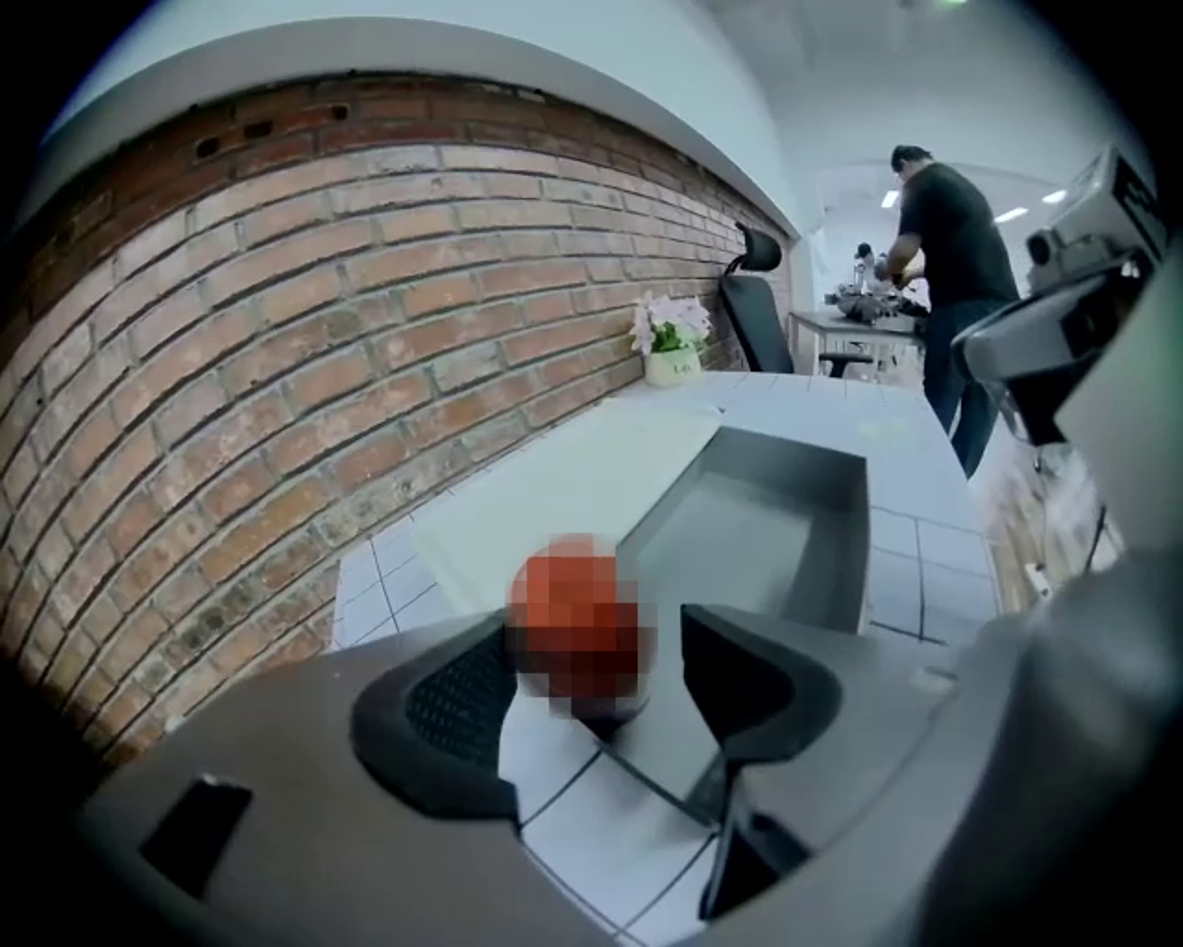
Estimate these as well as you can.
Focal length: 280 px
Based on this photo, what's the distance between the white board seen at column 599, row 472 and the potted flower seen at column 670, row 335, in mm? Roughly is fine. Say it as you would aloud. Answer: Four hundred thirty-seven millimetres.
